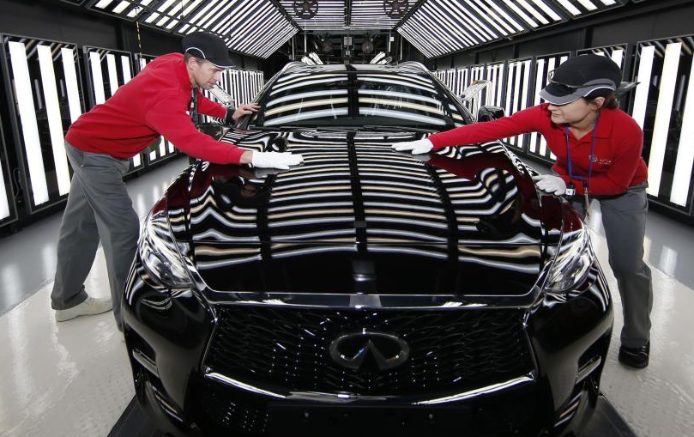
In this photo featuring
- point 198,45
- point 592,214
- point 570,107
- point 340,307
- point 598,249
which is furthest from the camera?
point 592,214

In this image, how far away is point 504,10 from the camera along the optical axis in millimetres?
8506

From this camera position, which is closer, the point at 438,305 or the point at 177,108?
the point at 438,305

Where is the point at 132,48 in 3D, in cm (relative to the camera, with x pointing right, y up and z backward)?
(-342, 274, -782)

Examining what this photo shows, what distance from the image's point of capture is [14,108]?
4313 mm

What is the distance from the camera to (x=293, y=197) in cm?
155

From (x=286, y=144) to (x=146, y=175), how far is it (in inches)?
220

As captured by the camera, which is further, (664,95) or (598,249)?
(664,95)

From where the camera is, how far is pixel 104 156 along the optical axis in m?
2.30

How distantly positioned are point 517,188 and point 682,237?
3375 mm

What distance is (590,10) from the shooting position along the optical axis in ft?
20.1

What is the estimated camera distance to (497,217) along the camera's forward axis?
1439 mm

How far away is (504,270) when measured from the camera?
1236 millimetres

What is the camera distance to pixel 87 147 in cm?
230

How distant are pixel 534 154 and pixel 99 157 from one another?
7238 millimetres

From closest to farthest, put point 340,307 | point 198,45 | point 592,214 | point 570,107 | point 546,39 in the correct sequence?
point 340,307 → point 570,107 → point 198,45 → point 592,214 → point 546,39

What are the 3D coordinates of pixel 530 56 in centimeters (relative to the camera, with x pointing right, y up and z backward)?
(348, 308, -895)

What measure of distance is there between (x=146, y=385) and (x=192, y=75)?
4.63ft

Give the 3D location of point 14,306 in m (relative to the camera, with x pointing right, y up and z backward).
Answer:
(-1.86, -0.49, -2.84)

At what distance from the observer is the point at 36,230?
4433 mm

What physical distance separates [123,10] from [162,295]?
6.83 meters

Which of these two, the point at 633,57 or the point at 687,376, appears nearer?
the point at 687,376

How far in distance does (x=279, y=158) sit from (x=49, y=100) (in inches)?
168
